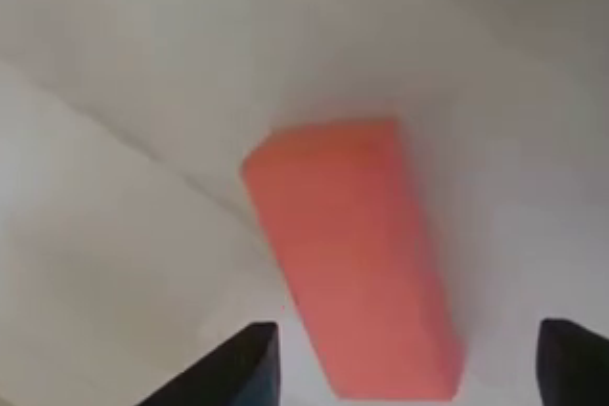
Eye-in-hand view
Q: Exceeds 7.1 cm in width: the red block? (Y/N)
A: N
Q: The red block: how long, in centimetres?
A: 6.2 cm
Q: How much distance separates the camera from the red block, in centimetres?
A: 13.4 cm
